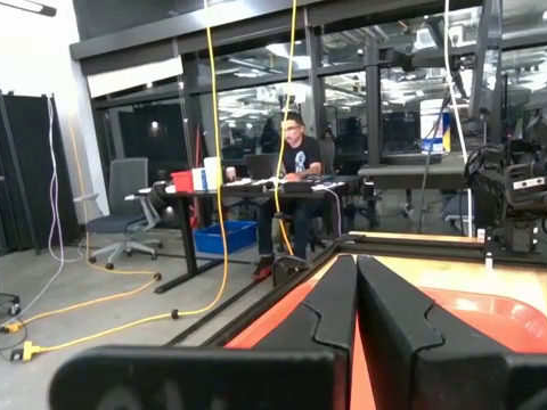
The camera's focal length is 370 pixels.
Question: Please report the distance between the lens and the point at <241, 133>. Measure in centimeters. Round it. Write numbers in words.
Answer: three hundred eighty-nine centimetres

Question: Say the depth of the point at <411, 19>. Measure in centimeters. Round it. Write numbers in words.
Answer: three hundred six centimetres

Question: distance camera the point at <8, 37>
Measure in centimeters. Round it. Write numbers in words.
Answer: three hundred ninety-one centimetres

